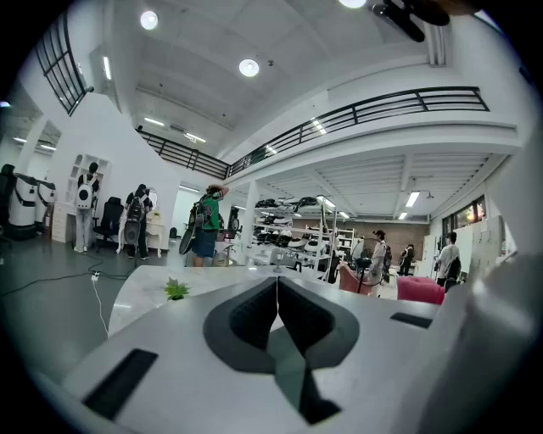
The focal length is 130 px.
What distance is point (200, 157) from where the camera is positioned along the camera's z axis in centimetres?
431.5

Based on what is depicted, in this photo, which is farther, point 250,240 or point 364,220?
point 364,220

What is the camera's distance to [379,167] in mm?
2071

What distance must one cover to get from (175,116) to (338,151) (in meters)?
7.177

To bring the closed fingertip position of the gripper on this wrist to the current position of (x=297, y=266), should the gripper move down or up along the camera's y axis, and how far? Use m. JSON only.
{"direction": "down", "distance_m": 0.760}

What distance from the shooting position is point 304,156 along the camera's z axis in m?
2.298

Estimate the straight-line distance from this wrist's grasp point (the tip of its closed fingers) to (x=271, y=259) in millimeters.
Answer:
1814

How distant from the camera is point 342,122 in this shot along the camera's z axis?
2.030m

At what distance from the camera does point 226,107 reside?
13.452 ft

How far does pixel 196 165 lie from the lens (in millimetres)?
4232

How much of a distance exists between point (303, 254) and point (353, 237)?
509.9cm

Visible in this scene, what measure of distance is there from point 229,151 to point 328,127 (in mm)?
5135

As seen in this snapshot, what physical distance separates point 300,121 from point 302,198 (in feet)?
10.848

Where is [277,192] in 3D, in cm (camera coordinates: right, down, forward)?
(9.4, -83.8, 455.1)

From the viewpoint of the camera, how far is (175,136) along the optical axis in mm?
5116

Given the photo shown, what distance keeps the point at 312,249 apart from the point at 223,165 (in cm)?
494.6

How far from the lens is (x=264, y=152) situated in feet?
12.172

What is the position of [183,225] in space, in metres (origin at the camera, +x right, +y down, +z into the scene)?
(-3.617, 0.360, 4.483)

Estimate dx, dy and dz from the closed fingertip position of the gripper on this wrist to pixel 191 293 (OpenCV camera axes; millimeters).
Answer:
(-371, 287, 342)

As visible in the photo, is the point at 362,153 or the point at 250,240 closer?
the point at 362,153

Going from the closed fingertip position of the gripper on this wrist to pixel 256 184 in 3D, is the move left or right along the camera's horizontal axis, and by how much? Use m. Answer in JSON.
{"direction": "left", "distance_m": 0.497}

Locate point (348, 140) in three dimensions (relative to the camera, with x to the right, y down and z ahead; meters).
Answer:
(1.177, -1.212, 1.701)

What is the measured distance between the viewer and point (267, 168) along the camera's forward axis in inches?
119.23

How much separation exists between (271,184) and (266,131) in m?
2.268

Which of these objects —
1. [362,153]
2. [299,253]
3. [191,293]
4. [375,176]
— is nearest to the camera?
[191,293]

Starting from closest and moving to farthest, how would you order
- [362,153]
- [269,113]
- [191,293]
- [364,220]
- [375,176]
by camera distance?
[191,293]
[362,153]
[375,176]
[269,113]
[364,220]
